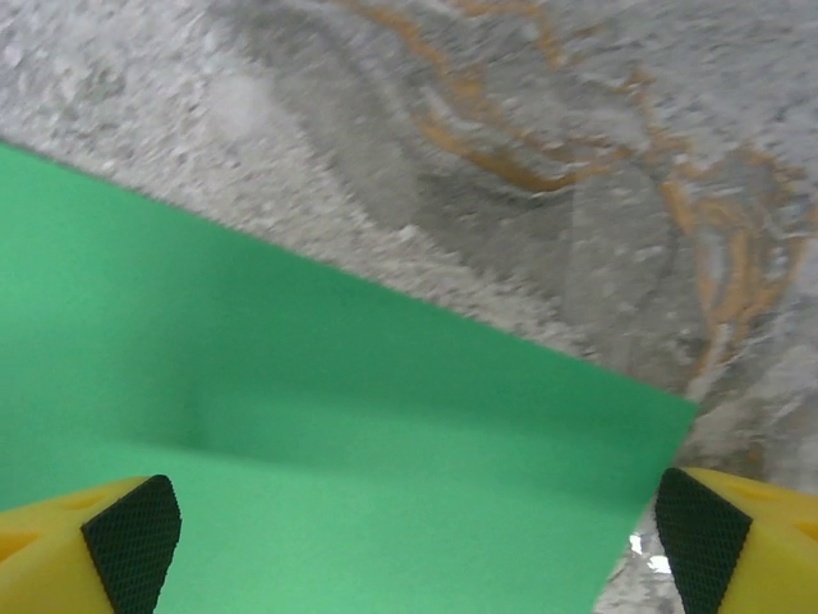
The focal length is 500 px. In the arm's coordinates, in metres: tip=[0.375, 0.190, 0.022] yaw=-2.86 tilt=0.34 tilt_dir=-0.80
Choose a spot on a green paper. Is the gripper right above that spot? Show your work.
Green paper: at (320, 448)
Spot straight below the gripper: (422, 476)
Gap right in the picture: about -0.021 m
Gap up in the picture: about 0.005 m
Picture right, in the arm's axes = (cos(yaw), sin(yaw)) = (cos(-2.86), sin(-2.86)) = (-0.961, -0.278)
Picture up, in the arm's axes = (-sin(yaw), cos(yaw)) = (0.278, -0.961)
Move = gap right * picture right + gap up * picture up = -0.021 * (-0.961, -0.278) + 0.005 * (0.278, -0.961) = (0.022, 0.001) m
New position = tip + move = (0.375, 0.190) + (0.022, 0.001) = (0.397, 0.191) m
Length of the move = sqrt(0.022^2 + 0.001^2) = 0.022 m
Lined up (within 0.02 m)? 0.022 >= 0.02, so no
